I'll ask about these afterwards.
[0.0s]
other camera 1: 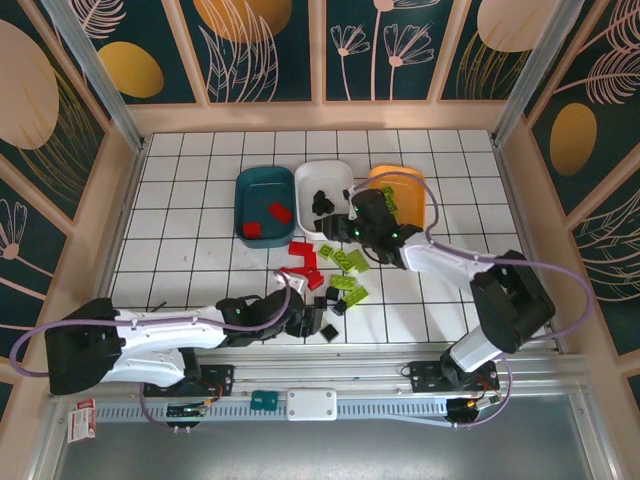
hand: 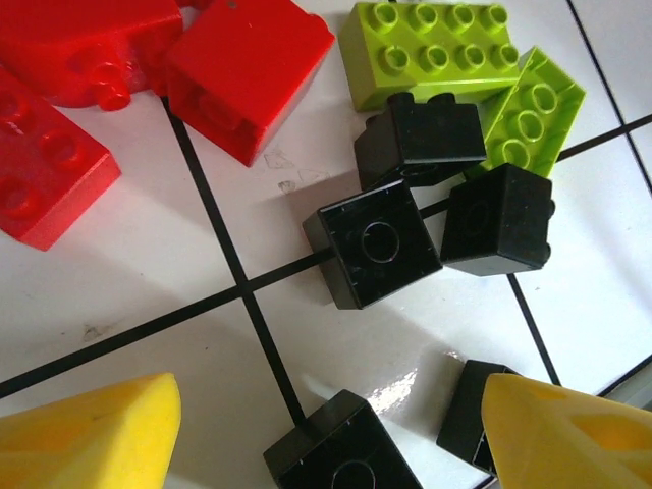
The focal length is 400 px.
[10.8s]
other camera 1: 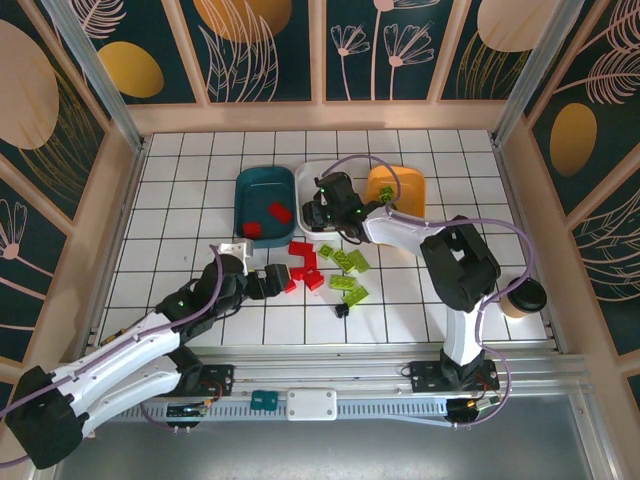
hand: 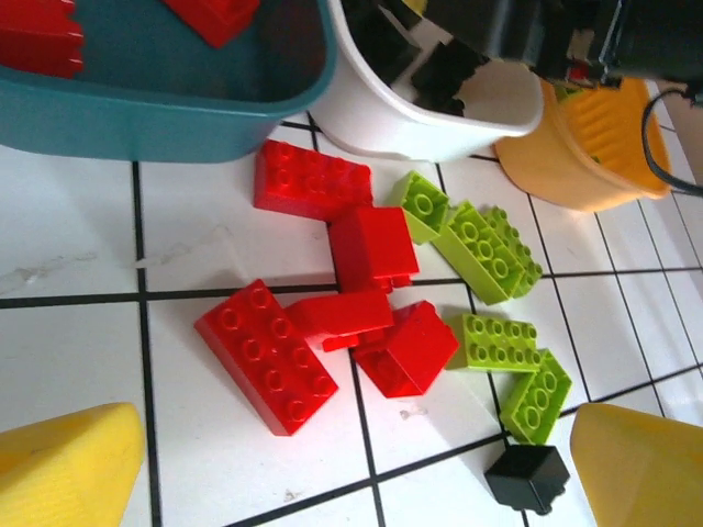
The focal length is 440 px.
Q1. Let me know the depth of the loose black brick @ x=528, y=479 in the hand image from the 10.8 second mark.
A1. The camera sees the loose black brick @ x=528, y=479 in the hand image from the 10.8 second mark at a depth of 22.6 cm.

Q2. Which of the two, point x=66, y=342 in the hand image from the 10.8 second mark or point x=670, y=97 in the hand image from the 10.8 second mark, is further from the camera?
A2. Of point x=66, y=342 in the hand image from the 10.8 second mark and point x=670, y=97 in the hand image from the 10.8 second mark, the camera is farther from point x=670, y=97 in the hand image from the 10.8 second mark.

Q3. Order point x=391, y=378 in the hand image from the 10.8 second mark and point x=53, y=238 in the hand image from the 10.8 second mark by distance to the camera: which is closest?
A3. Between point x=391, y=378 in the hand image from the 10.8 second mark and point x=53, y=238 in the hand image from the 10.8 second mark, the one more in the foreground is point x=53, y=238 in the hand image from the 10.8 second mark.

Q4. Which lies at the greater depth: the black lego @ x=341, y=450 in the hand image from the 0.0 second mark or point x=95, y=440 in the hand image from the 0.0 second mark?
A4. Of the black lego @ x=341, y=450 in the hand image from the 0.0 second mark and point x=95, y=440 in the hand image from the 0.0 second mark, the one sitting further away is the black lego @ x=341, y=450 in the hand image from the 0.0 second mark.

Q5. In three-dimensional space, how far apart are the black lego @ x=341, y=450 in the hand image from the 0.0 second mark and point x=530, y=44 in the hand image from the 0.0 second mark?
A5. The 3D distance between the black lego @ x=341, y=450 in the hand image from the 0.0 second mark and point x=530, y=44 in the hand image from the 0.0 second mark comes to 19.1 cm.

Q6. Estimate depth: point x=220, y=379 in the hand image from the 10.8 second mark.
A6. The camera is separated from point x=220, y=379 in the hand image from the 10.8 second mark by 19.2 cm.

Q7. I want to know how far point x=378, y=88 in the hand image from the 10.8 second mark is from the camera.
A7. The distance between the camera and point x=378, y=88 in the hand image from the 10.8 second mark comes out to 20.6 cm.

